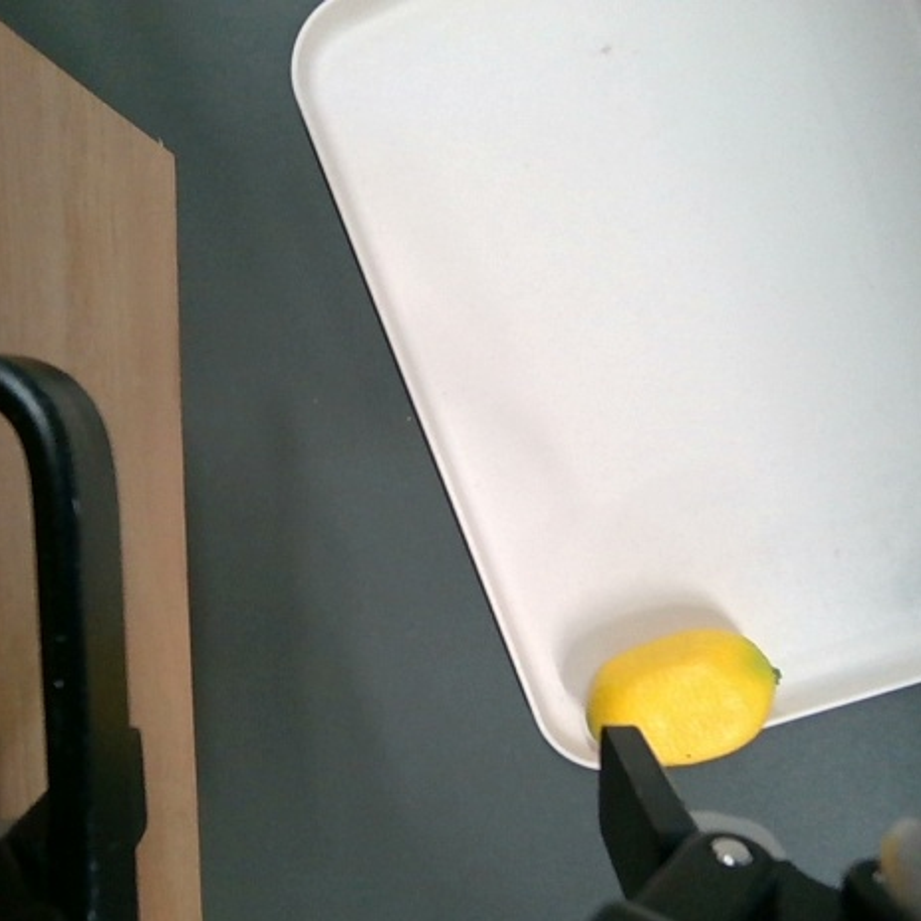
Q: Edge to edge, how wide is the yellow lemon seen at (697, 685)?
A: 2.1 inches
